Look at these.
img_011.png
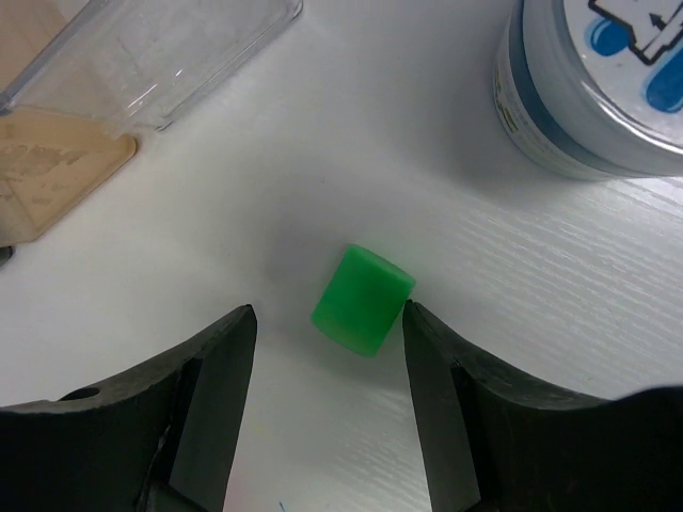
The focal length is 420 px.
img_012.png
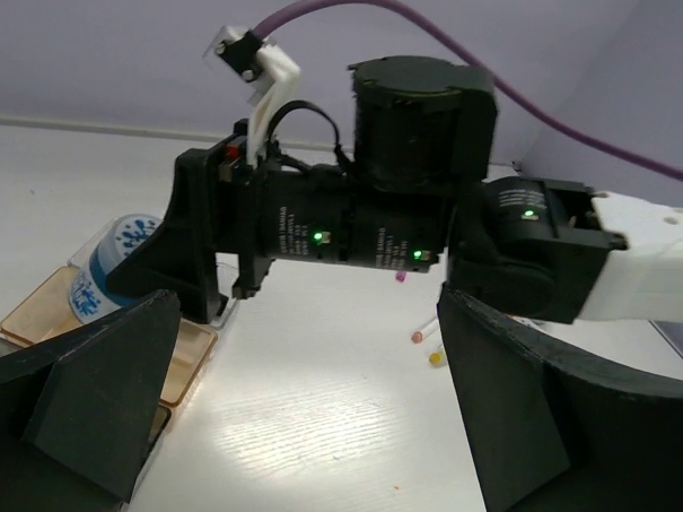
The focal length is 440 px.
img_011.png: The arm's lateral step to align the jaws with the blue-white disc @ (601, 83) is 5cm right.
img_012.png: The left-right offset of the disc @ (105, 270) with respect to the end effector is 14cm left.
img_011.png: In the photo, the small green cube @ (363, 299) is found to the right of the gripper.
